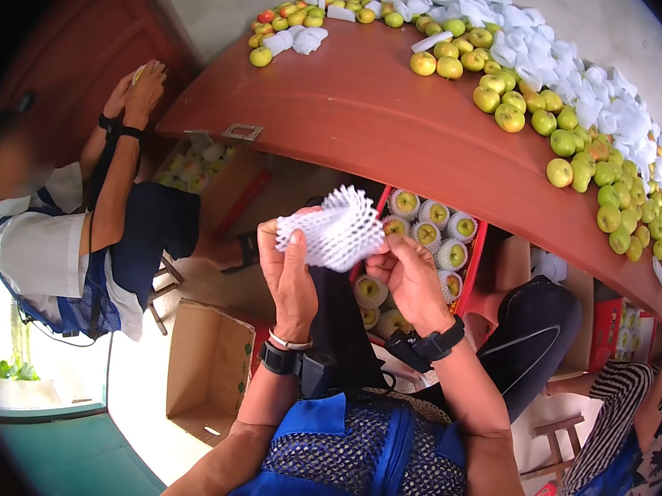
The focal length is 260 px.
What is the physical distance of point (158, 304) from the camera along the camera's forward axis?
2.883 ft

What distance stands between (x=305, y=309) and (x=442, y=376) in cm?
19.2

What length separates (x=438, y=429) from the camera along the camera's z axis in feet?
0.72

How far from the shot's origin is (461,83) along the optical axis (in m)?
0.47

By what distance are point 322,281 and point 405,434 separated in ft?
0.85

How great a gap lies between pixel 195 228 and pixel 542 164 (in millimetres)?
811

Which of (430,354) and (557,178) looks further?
(557,178)

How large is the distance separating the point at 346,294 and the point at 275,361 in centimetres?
19.3

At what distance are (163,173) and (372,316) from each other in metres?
0.80

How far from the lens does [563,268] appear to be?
0.55 meters

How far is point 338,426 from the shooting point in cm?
22.2

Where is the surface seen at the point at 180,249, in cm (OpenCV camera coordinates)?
(-37.3, 0.1, 55.3)

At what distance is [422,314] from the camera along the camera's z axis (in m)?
0.27

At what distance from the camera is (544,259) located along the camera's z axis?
23.63 inches

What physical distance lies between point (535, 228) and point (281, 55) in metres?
0.78

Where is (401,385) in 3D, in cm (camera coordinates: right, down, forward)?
(21.3, 42.6, 68.8)

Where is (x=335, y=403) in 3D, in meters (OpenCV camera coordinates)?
(0.002, 0.182, 0.258)

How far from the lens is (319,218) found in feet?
0.85

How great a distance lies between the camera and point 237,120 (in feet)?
1.75
